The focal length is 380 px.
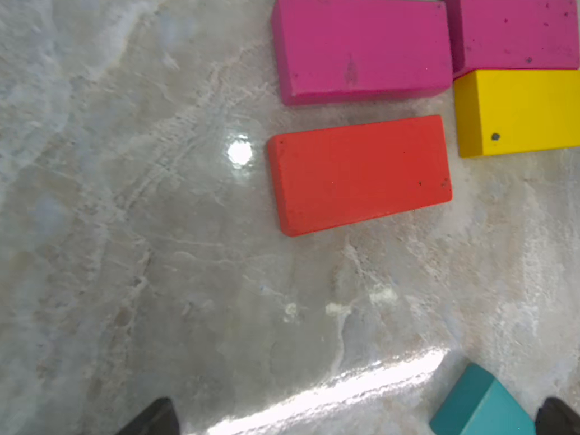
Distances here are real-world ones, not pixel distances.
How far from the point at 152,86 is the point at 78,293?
0.059 metres

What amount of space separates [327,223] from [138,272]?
0.057 meters

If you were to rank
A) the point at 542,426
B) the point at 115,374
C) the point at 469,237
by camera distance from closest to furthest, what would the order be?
the point at 542,426
the point at 115,374
the point at 469,237

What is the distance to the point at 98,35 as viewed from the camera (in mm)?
118

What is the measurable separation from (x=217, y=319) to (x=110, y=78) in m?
0.074

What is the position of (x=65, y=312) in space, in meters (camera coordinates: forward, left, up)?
(0.120, 0.061, -0.024)

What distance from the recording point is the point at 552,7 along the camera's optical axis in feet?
0.429

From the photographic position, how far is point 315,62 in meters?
0.115

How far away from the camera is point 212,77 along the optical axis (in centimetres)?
12.4

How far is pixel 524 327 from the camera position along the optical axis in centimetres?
15.2

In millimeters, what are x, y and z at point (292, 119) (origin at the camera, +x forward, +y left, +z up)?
(130, -2, 32)

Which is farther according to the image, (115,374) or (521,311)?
(521,311)

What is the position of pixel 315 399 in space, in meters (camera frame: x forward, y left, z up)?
(0.135, -0.010, -0.059)

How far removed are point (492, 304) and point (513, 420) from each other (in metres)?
0.041

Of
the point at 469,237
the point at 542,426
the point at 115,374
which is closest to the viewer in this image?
the point at 542,426

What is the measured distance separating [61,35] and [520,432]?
198mm

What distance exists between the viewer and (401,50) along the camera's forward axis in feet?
0.394

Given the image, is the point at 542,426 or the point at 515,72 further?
the point at 515,72

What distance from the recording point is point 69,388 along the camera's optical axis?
12.1cm

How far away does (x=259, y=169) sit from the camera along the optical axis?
12.8cm

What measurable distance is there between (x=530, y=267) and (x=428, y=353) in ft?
0.197

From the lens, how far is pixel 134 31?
119mm

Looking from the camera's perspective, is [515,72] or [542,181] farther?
[542,181]
